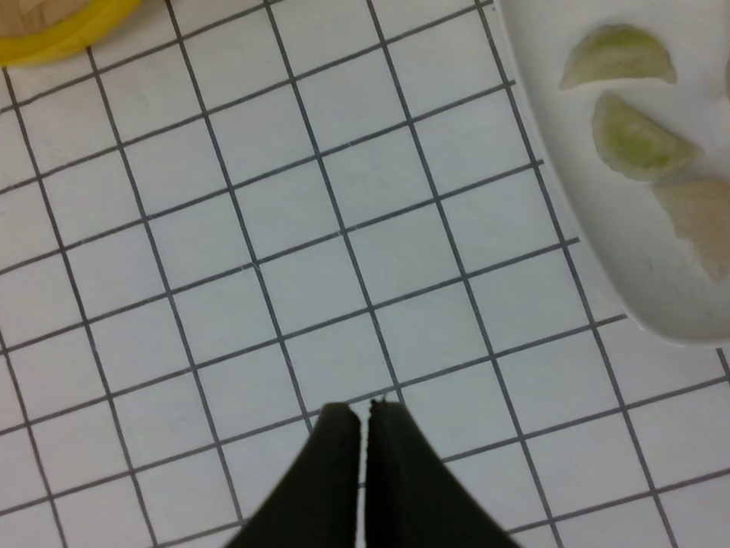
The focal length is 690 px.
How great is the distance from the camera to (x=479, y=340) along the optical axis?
0.324m

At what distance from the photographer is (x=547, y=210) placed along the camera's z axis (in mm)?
321

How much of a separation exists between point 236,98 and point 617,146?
7.12 inches

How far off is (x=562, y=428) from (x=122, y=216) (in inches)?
9.37

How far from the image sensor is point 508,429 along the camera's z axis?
32.1cm

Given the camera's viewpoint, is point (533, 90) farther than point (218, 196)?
No

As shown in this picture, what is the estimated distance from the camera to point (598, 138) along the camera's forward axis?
311 mm

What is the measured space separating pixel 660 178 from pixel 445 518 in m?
0.269

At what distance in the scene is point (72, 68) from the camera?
0.352 metres

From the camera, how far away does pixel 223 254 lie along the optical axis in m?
0.340

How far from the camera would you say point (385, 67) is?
332 mm

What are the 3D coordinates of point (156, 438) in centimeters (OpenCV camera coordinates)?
(-10.5, 8.3, 34.3)

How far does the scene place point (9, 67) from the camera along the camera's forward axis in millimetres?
357

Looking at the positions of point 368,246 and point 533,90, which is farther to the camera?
point 368,246

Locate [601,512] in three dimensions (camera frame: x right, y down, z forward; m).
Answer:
(0.107, 0.109, 0.315)

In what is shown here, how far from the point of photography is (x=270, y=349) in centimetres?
33.6

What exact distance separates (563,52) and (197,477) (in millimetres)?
266

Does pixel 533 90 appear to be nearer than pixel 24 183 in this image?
Yes

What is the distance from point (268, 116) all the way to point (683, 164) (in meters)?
0.191

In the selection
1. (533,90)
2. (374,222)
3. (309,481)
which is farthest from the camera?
(374,222)

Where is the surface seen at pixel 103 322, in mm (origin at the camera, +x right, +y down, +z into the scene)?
(-133, 25, 348)

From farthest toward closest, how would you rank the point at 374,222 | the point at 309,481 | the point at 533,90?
1. the point at 374,222
2. the point at 533,90
3. the point at 309,481

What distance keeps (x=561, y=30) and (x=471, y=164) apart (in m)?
0.071
